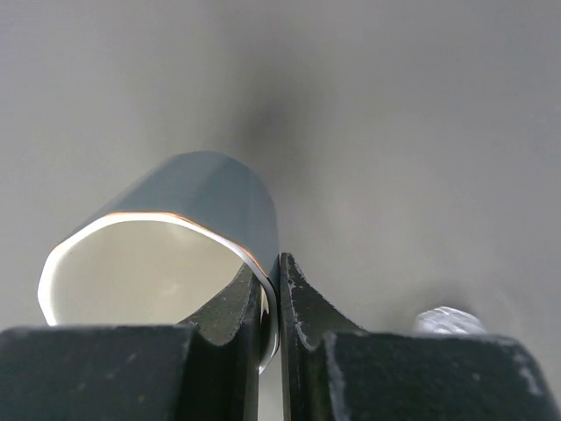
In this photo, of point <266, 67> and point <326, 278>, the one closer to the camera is point <266, 67>.
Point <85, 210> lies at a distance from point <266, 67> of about 203mm.
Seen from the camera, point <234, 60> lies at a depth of 226mm.
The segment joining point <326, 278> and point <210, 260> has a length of 128mm.
